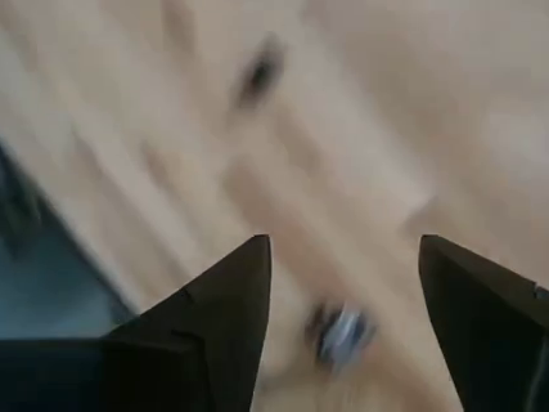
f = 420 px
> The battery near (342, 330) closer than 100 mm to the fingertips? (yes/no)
no
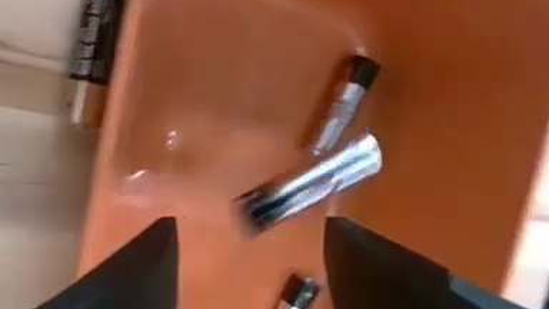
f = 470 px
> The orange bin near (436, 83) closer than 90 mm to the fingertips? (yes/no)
no
